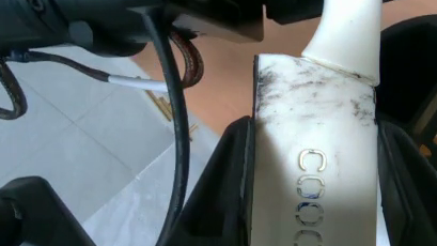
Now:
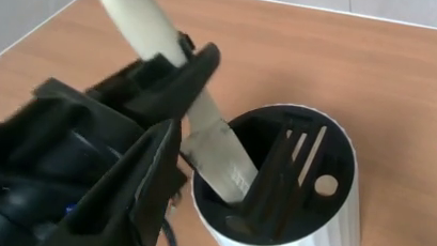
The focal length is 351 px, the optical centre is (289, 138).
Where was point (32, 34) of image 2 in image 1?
out of view
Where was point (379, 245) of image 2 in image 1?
out of view
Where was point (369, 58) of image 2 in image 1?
out of view
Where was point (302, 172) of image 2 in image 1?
out of view
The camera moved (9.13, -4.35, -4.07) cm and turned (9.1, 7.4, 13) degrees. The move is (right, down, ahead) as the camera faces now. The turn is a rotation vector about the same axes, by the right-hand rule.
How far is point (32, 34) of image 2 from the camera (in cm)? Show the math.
Match in image 1: out of view, so can't triangulate
Estimated depth ≈ 95.9 cm
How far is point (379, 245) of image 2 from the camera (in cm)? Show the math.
Match in image 1: out of view, so can't triangulate
Estimated depth ≈ 45.8 cm
